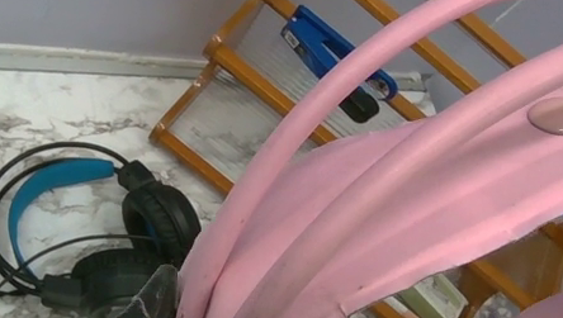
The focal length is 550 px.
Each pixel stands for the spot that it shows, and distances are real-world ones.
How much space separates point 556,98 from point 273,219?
56mm

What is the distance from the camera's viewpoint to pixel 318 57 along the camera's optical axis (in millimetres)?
646

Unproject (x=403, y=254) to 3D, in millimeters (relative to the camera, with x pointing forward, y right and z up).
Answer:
(89, 19, -15)

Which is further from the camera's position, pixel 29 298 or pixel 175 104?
pixel 175 104

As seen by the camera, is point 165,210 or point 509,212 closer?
point 509,212

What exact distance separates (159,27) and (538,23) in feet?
1.879

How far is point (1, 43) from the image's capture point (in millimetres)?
658

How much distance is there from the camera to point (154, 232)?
55.0cm

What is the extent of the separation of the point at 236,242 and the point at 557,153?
0.187ft

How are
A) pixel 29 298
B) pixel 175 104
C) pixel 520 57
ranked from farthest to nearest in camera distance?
pixel 175 104
pixel 520 57
pixel 29 298

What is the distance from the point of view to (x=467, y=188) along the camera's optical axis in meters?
0.095

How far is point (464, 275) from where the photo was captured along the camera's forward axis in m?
0.770

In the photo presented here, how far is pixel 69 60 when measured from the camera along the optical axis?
0.694 meters

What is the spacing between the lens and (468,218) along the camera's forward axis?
3.58 inches

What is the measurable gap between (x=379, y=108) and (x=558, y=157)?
566 mm

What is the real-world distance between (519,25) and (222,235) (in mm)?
923

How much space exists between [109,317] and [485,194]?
0.495 meters

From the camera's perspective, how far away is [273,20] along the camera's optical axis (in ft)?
2.225

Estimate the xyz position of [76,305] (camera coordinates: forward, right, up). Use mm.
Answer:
(511, -201, -144)

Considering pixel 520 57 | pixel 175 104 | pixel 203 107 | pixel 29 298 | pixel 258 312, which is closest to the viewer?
pixel 258 312

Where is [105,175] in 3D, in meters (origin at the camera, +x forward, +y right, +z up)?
(0.615, -0.202, -0.019)

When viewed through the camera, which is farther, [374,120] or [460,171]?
[374,120]

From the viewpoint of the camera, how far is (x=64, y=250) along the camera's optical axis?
0.578 m
